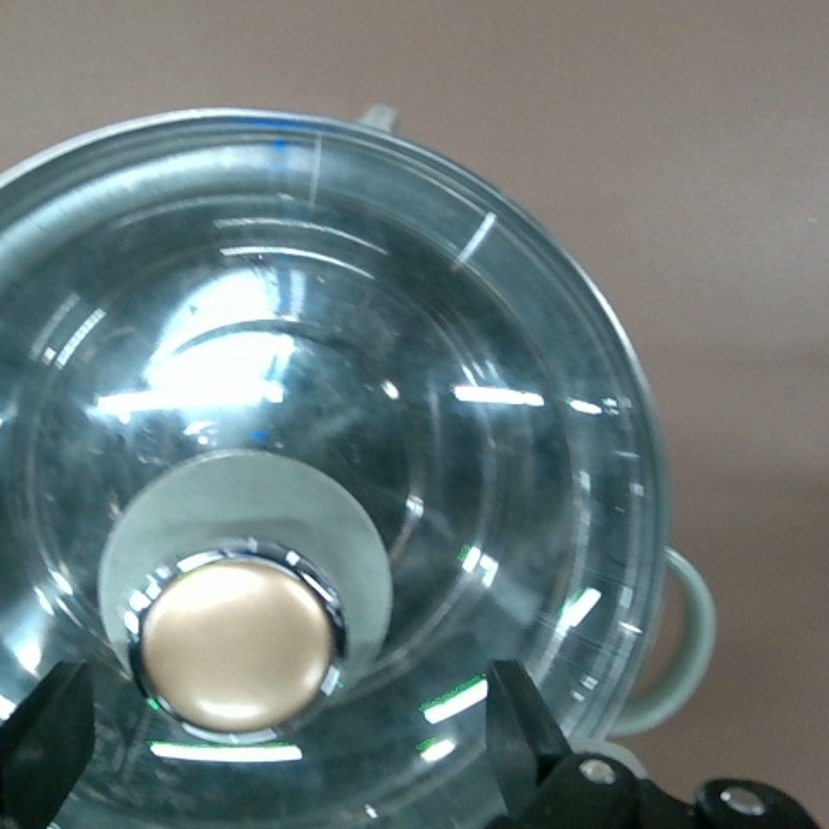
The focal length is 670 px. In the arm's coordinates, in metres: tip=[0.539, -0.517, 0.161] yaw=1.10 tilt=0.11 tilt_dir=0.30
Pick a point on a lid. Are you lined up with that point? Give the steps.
Lid: pixel (265, 467)
Where the gripper would land: (291, 674)
Offset right in the image ≈ -0.004 m
Offset up in the image ≈ 0.055 m
Image right, in the arm's axes = (cos(yaw), sin(yaw)) = (cos(1.10), sin(1.10)) = (0.454, 0.891)
Image up, in the arm's axes = (-sin(yaw), cos(yaw)) = (-0.891, 0.454)
Move = offset right · image right + offset up · image up = -0.004 · (0.454, 0.891) + 0.055 · (-0.891, 0.454) = (-0.051, 0.021) m
Goal = tip + move = (0.539, -0.517) + (-0.051, 0.021) = (0.488, -0.496) m
Distance to move = √((-0.051)² + 0.021²) = 0.055 m
Lined up (within 0.02 m)? 0.055 ≥ 0.02, so no
